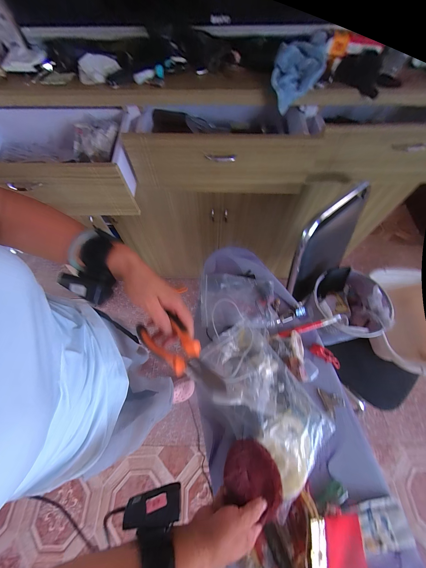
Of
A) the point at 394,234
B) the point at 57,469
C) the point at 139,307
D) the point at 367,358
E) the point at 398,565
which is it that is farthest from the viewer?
the point at 394,234

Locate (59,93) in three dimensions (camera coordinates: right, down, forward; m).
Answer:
(-0.405, -0.501, 0.528)

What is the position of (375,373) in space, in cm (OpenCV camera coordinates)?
(56.4, 31.0, 69.5)

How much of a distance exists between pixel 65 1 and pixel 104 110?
351mm

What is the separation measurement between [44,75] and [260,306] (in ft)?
2.618

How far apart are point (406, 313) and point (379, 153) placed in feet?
1.944

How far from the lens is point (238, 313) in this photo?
452 millimetres

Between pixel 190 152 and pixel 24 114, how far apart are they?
0.508 metres

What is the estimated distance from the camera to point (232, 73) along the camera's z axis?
0.531m

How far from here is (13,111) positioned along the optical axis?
0.564m

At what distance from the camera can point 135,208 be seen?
0.573 m

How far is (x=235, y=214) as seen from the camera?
2.831 feet

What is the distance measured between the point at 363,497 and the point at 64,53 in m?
1.149

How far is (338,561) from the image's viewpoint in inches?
11.44

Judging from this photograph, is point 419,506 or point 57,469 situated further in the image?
point 419,506

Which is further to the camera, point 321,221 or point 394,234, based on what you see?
point 394,234

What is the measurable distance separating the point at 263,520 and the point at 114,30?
1038 mm

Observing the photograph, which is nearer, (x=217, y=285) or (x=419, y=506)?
(x=217, y=285)

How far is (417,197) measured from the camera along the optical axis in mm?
1293

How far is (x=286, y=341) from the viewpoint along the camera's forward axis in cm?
43.8

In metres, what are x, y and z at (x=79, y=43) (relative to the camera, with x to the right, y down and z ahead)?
(-0.353, -0.637, 0.530)

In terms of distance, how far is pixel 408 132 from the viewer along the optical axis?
0.498 metres

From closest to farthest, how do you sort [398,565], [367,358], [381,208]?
[398,565] < [367,358] < [381,208]
